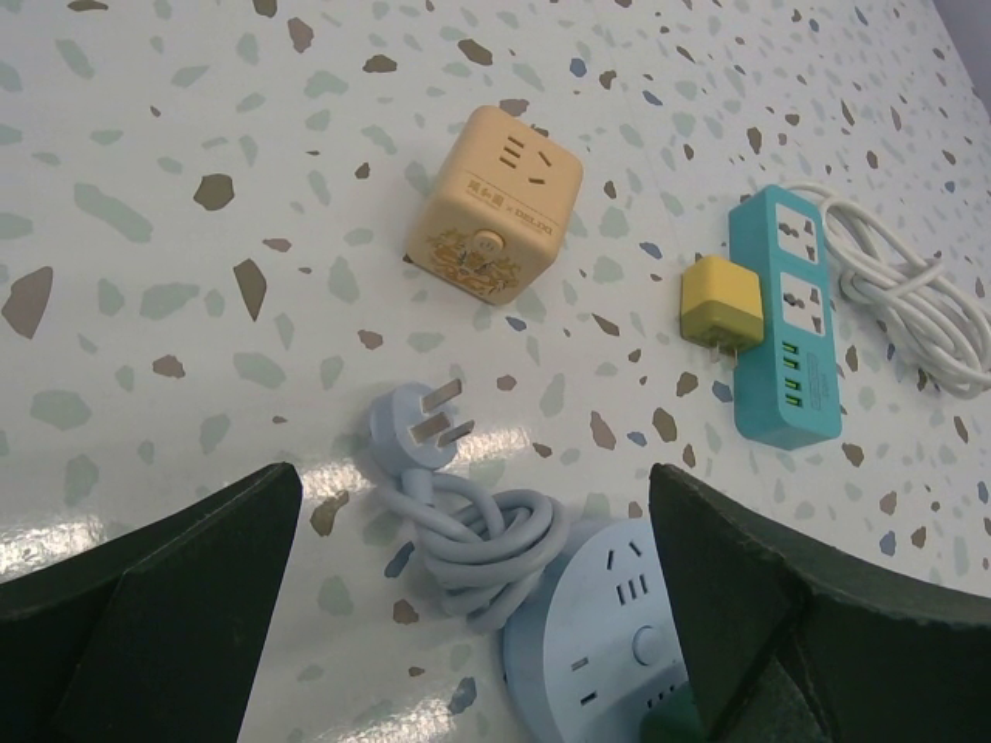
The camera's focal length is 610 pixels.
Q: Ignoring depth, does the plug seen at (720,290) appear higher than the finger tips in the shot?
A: Yes.
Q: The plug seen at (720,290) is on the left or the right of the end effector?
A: right
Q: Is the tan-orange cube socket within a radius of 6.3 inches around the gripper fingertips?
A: Yes.
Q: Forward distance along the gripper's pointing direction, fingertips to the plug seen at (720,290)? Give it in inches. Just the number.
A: 6.8
